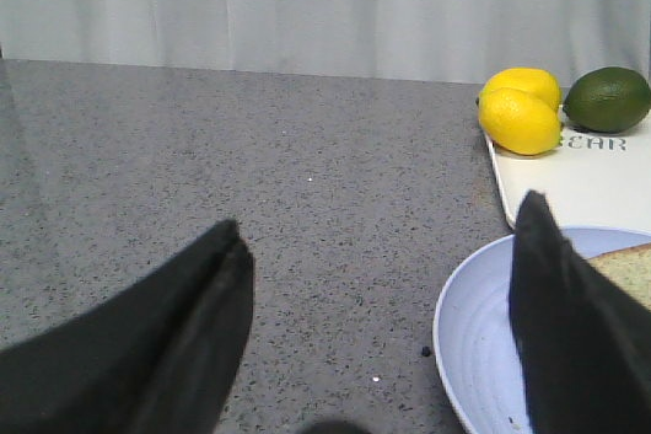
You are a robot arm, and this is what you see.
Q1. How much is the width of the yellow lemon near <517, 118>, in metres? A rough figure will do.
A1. 0.06 metres

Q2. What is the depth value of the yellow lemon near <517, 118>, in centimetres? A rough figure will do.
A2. 54 centimetres or so.

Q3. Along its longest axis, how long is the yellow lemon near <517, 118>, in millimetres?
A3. Roughly 79 millimetres at its longest.

